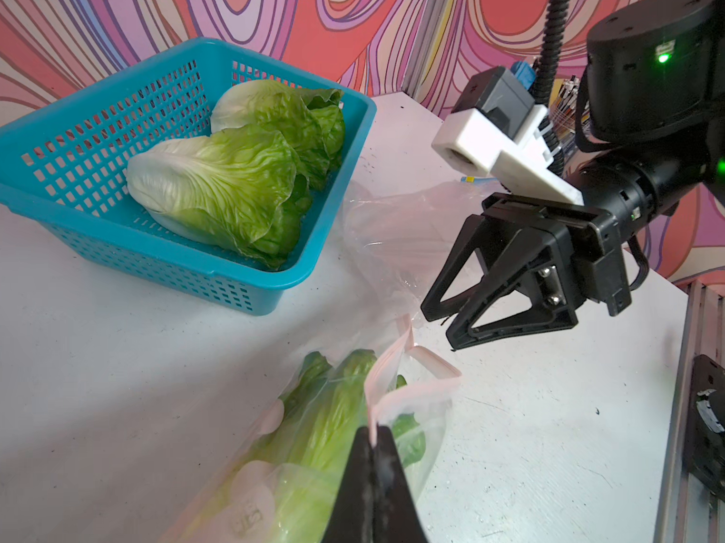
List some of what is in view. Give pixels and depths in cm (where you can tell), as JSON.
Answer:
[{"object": "white desk", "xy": [59, 372], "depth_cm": 25.8}, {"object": "basket", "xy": [74, 97], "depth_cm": 29.5}, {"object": "bag", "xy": [257, 490]}]

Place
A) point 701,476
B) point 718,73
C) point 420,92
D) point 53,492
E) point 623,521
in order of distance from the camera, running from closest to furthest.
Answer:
point 718,73 < point 53,492 < point 623,521 < point 701,476 < point 420,92

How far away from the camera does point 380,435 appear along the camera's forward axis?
0.291 ft

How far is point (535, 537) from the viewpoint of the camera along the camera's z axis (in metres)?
0.27

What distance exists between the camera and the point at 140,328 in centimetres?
29.2

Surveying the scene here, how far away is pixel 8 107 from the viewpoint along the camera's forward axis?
1.194 feet

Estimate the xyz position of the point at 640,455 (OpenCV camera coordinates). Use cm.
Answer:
(30.0, 18.6, 34.0)

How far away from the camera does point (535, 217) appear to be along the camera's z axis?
0.646 feet

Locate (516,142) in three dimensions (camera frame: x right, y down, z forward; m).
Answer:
(0.086, -0.067, 0.175)

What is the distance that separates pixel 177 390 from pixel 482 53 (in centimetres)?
79.9

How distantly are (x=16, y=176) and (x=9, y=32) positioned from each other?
19.6 cm

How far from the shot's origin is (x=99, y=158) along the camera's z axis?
1.062ft

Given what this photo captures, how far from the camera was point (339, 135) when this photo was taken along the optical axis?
0.43m

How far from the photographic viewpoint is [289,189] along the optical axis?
30.4 centimetres

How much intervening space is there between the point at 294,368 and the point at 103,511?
152mm

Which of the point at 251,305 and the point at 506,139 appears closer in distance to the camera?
the point at 506,139

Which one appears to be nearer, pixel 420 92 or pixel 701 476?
pixel 701 476

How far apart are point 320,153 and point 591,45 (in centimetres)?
28.3
